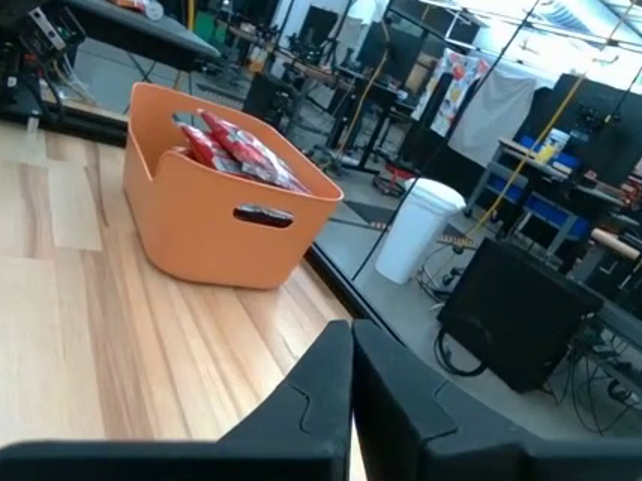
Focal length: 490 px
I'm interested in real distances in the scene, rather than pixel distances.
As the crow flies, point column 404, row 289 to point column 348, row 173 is 2.45 m.
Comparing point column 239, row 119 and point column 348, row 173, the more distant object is point column 348, row 173.
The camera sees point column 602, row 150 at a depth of 2.65 m.
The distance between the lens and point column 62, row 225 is 0.46 m.
